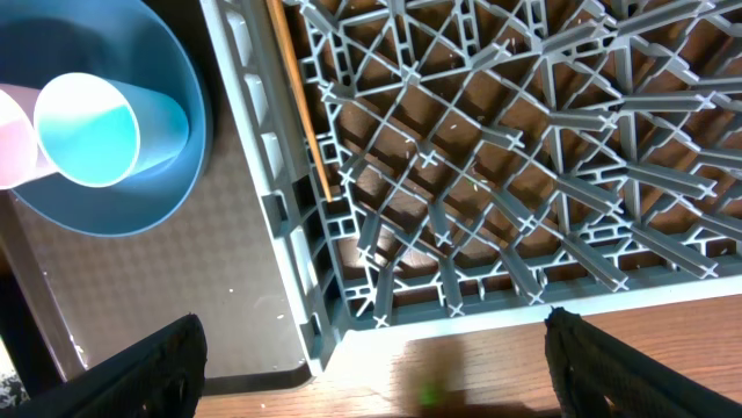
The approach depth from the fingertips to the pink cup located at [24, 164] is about 18 cm.
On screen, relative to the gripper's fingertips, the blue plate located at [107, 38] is higher.
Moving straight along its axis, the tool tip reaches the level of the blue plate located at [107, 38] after 28 cm.
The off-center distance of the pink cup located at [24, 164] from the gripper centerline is 25 cm left.
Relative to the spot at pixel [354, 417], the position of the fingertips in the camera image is higher.
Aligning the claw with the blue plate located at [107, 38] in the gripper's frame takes 23 cm left and 7 cm up.
